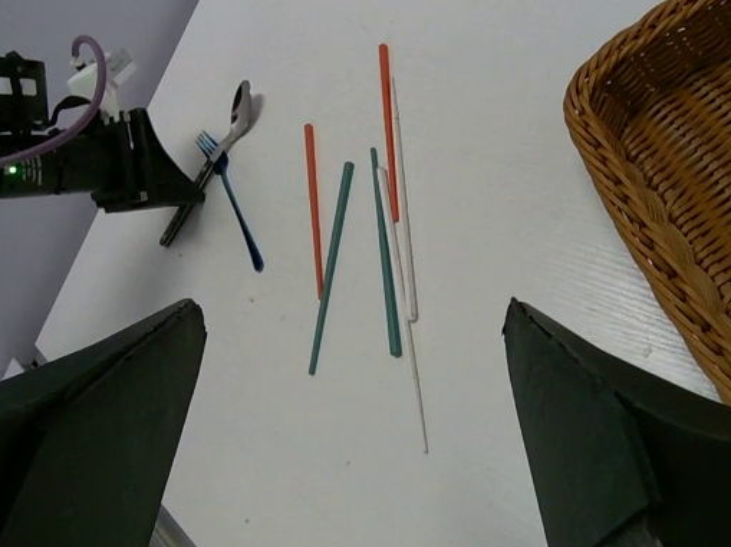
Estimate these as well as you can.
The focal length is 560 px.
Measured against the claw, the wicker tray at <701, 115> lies right.
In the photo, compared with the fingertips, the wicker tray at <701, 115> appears higher.
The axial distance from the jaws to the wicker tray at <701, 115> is 7.5 in.
